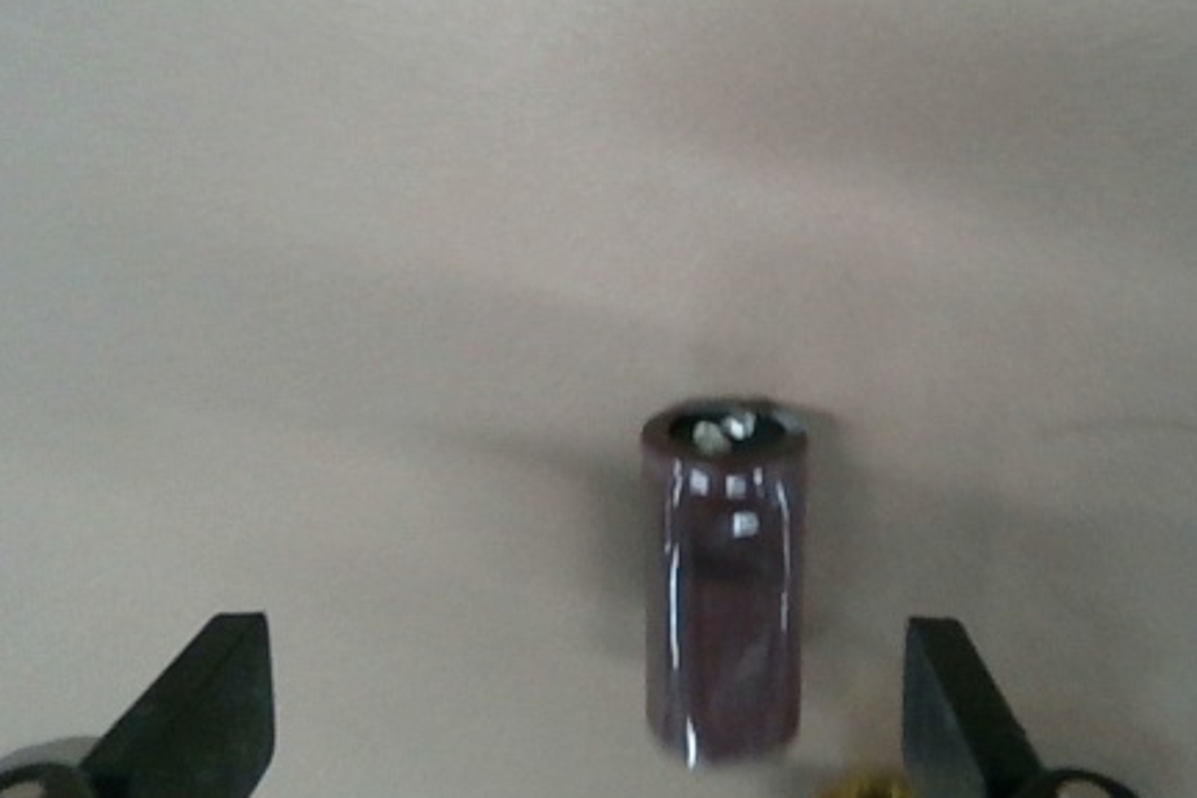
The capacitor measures 2.7cm across.
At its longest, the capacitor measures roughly 6.5cm.
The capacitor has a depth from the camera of 18.8cm.
